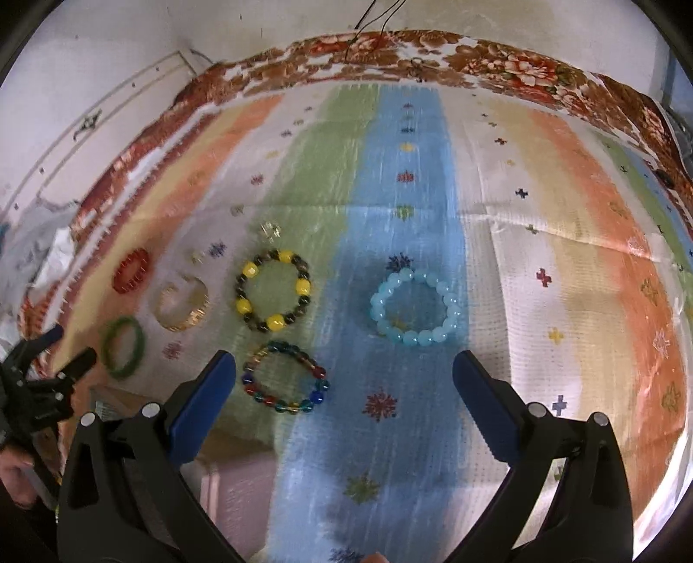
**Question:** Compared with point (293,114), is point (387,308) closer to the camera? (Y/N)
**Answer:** Y

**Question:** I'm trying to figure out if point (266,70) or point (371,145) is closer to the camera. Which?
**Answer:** Point (371,145)

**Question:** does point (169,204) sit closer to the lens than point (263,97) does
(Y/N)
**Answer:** Y

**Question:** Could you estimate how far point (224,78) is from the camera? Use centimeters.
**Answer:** Roughly 68.6 cm

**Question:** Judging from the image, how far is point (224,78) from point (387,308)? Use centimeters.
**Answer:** Roughly 102.0 cm

